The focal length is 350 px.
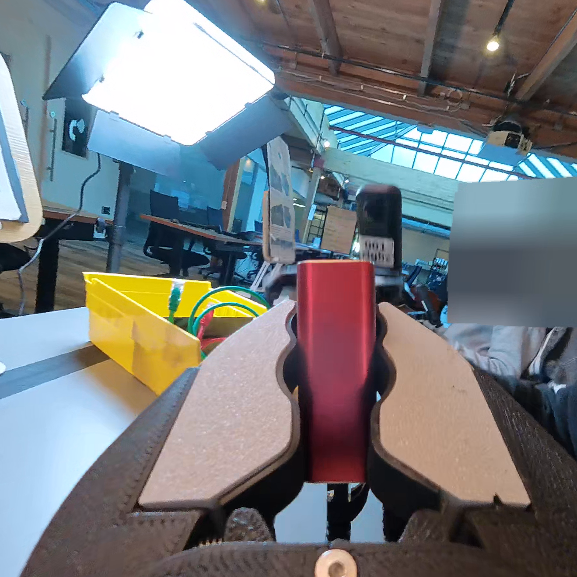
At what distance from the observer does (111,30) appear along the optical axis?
55.1cm

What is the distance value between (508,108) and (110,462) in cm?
566.8

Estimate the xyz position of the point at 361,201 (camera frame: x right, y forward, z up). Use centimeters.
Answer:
(7.7, 35.7, 8.4)

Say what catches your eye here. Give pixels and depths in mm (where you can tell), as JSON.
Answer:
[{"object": "yellow bin", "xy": [137, 334], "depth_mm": 469}, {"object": "ethernet cords", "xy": [205, 324]}, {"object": "red metal switch", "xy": [334, 370], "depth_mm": 100}]

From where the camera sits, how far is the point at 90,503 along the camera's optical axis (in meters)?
0.063

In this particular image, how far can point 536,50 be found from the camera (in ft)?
11.889

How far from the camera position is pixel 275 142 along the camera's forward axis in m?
1.317

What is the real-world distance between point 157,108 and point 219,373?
764 millimetres

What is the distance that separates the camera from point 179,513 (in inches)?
2.36

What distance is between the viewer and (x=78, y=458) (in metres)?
0.320

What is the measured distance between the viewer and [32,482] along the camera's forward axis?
286 mm

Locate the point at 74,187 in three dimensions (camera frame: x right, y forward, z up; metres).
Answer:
(-2.909, 5.688, 1.338)

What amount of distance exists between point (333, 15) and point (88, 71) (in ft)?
15.586

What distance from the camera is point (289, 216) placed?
56.64 inches

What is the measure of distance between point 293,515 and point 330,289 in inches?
10.78
